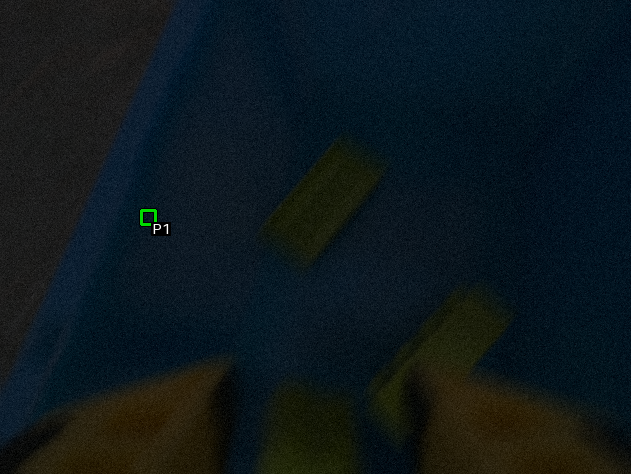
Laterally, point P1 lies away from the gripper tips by 5.0 cm left.
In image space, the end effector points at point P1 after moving up.
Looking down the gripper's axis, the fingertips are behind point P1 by 3.3 cm.
